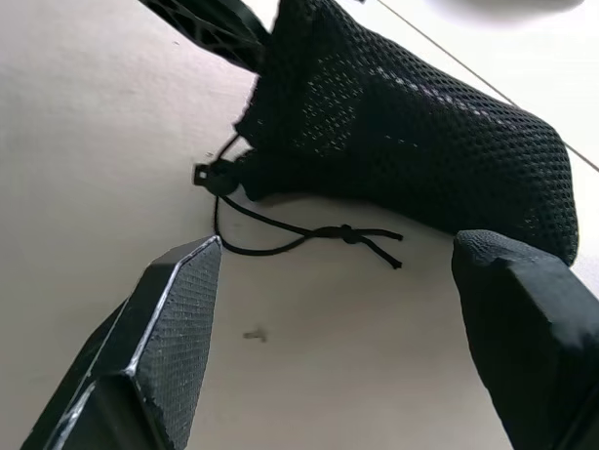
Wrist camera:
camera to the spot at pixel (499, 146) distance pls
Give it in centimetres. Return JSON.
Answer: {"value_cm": 15.3}
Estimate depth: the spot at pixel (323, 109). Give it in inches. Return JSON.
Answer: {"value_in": 5.9}
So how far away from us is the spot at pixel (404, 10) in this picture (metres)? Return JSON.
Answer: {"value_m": 0.301}
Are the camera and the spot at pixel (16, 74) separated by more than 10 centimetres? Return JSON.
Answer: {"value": true}
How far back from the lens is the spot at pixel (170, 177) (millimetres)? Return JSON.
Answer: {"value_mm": 183}
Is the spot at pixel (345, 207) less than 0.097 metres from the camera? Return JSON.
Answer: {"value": false}
